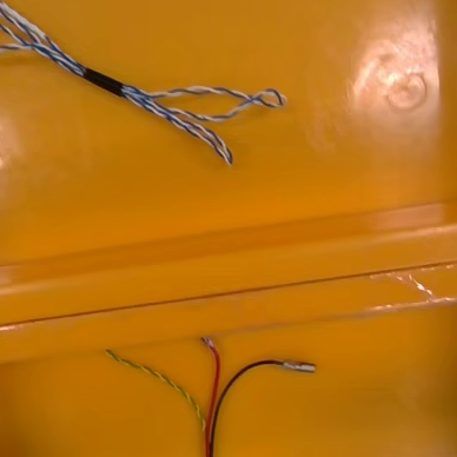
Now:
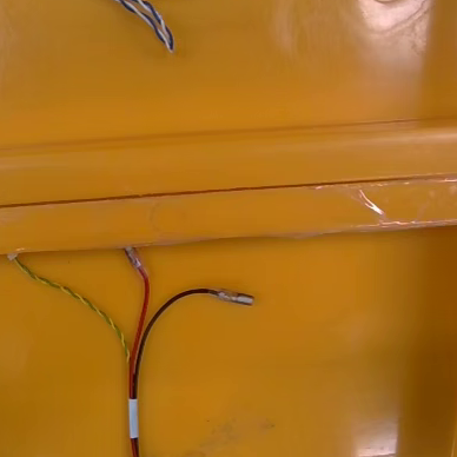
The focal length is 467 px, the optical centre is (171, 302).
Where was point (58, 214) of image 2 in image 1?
[159, 313]
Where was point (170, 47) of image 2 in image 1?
[229, 162]
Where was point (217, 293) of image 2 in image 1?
[281, 363]
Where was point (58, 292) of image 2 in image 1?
[139, 372]
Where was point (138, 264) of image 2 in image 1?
[210, 343]
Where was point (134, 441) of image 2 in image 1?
out of view
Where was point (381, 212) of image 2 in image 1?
[430, 292]
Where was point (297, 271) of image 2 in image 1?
[351, 339]
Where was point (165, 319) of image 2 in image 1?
[236, 390]
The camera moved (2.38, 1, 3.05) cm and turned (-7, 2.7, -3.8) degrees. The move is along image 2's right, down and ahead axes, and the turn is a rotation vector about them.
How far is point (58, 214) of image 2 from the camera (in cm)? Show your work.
Match in image 1: (159, 313)
Lens distortion: small
Without the rotation = (159, 313) rotated by (7, -2.7, 3.8) degrees = (138, 254)
Parallax in x = 138 - 58 = 80 px
Pixels from centre = 138 - 171 = -33 px
Depth = (focal length * move right - pixels from centre * move ahead) / parallax = (467 * 2.38 - (-33) * 3.05) / 80 = (1111.46 - (-100.65)) / 80 = 1212.11 / 80 = 15.2 cm
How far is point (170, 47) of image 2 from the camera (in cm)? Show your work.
Match in image 1: (229, 162)
Lens distortion: small
Without the rotation = (229, 162) rotated by (7, -2.7, 3.8) degrees = (220, 102)
Parallax in y = 102 - 47 = 55 px
Pixels from centre = 102 - 302 = -200 px
Depth = (focal length * move down - pixels from centre * move ahead) / parallax = (467 * 1 - (-200) * 3.05) / 55 = (467 - (-610)) / 55 = 1077 / 55 = 19.6 cm
